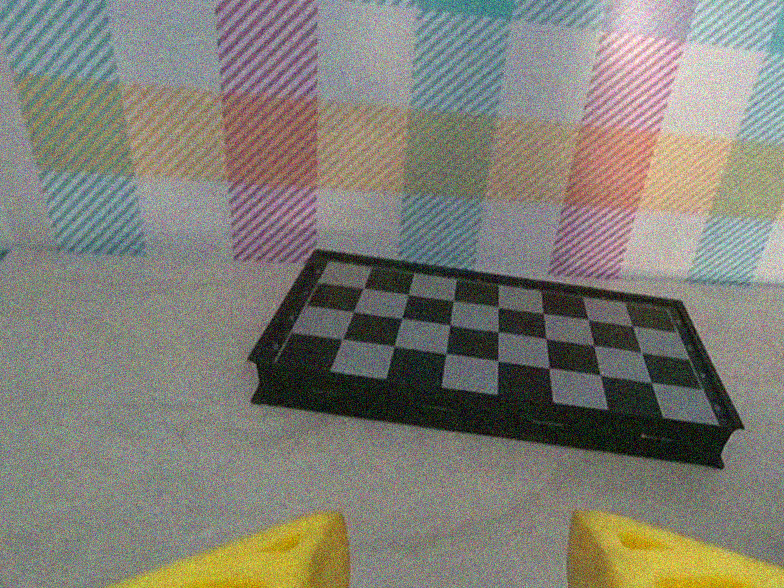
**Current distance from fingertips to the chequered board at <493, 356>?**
Approximately 36.8 centimeters

